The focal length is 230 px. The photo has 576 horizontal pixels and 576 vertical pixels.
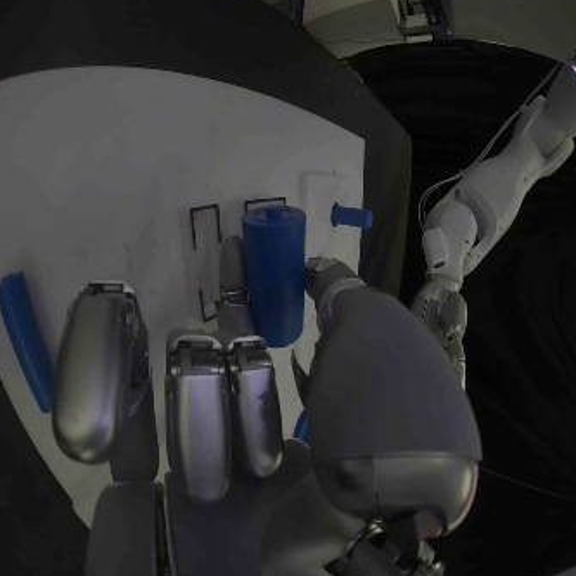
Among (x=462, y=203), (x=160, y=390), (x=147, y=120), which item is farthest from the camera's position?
(x=462, y=203)

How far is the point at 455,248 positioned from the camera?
1.144 ft

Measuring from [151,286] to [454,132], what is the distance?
1.27 metres

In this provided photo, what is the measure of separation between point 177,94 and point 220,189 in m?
0.06

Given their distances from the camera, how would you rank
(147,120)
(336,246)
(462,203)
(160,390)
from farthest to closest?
(462,203), (336,246), (160,390), (147,120)

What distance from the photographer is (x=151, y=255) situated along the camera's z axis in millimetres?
119

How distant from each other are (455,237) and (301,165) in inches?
12.56

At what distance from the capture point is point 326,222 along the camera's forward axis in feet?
0.78

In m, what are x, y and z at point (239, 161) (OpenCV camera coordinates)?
(-0.033, -0.071, 0.153)

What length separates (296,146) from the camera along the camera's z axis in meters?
0.19

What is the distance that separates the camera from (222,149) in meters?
0.14

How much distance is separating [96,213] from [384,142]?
40.8 cm

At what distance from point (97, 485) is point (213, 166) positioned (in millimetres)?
182

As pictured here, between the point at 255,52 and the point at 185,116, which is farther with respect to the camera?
the point at 255,52

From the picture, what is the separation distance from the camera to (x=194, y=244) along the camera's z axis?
0.413ft

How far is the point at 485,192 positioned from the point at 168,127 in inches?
19.03

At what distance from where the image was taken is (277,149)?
0.18 m

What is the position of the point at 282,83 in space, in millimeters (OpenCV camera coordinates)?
(-3, -137, 169)

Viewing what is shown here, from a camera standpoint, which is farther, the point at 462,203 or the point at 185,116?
the point at 462,203

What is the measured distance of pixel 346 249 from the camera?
291 mm

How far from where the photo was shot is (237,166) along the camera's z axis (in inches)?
6.04

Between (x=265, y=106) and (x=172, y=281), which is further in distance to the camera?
(x=265, y=106)

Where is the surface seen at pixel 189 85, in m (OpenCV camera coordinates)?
(-0.058, -0.099, 0.115)
